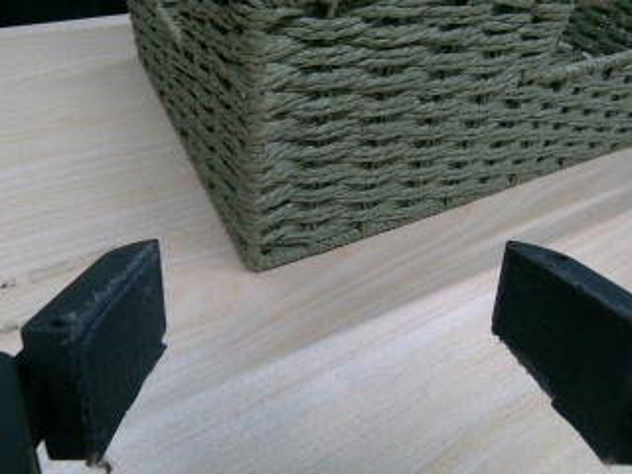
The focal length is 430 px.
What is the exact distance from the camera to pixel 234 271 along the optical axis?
0.678ft

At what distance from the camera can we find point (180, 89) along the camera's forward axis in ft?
0.777

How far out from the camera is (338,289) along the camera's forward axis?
20.5 cm

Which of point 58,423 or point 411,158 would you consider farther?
point 411,158

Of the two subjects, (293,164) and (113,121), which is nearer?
(293,164)

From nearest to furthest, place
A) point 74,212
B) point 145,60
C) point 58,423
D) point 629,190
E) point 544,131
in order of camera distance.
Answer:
point 58,423 < point 74,212 < point 544,131 < point 629,190 < point 145,60

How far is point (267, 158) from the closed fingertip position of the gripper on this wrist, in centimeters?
7.0

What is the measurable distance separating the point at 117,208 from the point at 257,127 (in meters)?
0.115

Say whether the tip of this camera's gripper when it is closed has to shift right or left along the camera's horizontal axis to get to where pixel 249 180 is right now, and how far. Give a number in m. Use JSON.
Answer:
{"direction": "left", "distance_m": 0.030}

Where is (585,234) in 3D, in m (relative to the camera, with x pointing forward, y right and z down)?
(0.246, 0.150, -0.002)

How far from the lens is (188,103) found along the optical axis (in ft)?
0.751

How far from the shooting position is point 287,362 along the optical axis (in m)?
0.177

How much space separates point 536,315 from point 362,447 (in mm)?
96

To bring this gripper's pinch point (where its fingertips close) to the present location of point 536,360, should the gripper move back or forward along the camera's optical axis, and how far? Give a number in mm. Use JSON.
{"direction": "back", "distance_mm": 24}

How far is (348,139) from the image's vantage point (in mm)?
182

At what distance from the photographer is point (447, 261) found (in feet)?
0.731

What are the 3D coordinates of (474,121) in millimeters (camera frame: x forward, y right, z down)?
(213, 77, -56)

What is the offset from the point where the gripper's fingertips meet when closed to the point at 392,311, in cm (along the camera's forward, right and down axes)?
(8.5, 3.1, 2.6)

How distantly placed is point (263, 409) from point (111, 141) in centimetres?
19.9

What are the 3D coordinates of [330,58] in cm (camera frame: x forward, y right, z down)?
(15.5, 0.5, -6.4)

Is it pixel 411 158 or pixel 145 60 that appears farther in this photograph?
pixel 145 60

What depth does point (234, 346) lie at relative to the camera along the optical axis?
0.180 m

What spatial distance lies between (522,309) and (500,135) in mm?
162

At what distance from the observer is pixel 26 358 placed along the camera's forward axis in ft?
0.207

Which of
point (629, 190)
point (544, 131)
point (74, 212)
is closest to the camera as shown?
point (74, 212)

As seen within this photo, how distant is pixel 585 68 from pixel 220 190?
7.90 inches

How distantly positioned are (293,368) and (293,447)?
0.101 ft
